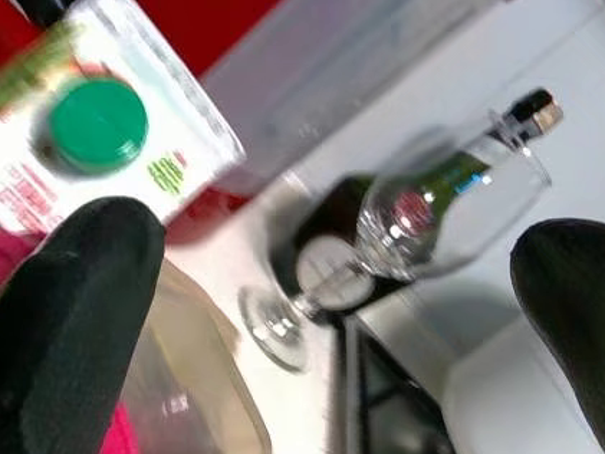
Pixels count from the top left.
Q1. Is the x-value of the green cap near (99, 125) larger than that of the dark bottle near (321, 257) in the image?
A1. No.

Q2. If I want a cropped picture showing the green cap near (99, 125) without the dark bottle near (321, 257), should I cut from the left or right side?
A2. Right.

